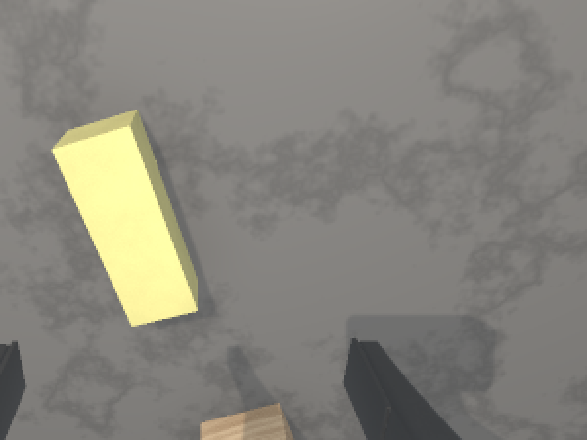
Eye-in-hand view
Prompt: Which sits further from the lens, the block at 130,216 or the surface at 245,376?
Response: surface at 245,376

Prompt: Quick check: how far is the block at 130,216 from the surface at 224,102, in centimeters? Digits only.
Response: 7.0

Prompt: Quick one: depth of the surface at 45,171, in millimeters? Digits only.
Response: 224

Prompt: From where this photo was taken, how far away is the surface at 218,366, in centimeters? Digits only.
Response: 30.1

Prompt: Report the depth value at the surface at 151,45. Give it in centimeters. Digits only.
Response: 21.1

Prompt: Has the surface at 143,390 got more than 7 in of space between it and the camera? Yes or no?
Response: Yes

